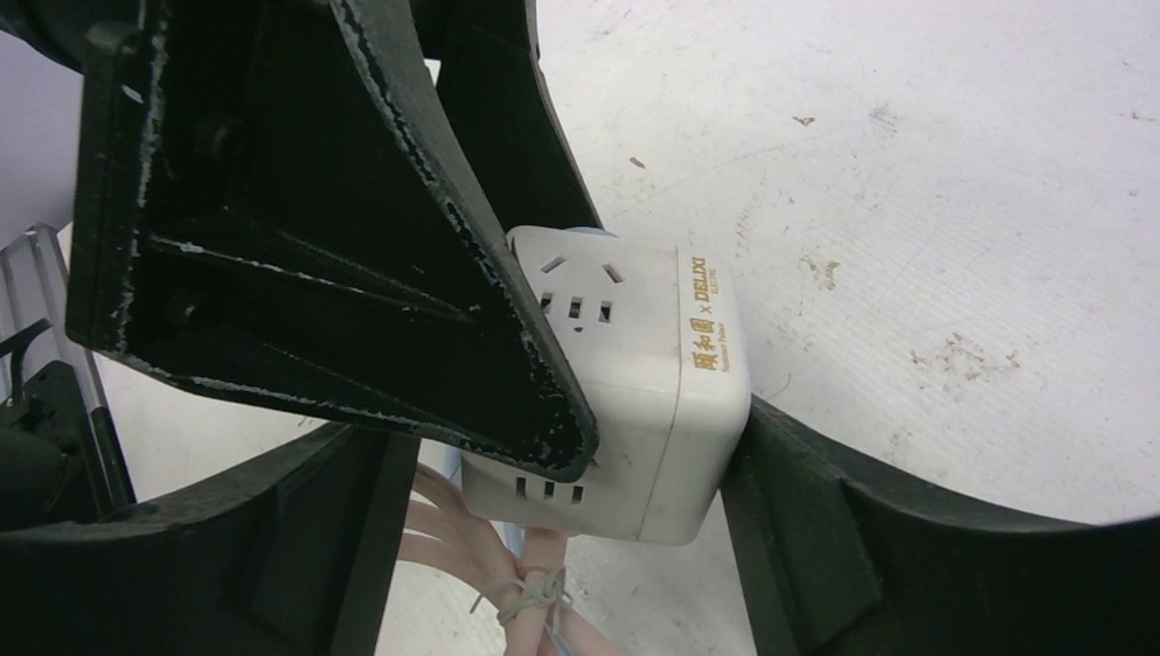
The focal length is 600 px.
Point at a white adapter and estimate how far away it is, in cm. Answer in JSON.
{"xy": [638, 301], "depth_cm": 12.6}
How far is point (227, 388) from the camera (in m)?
0.10
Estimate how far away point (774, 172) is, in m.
0.31
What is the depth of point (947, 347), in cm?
24.3
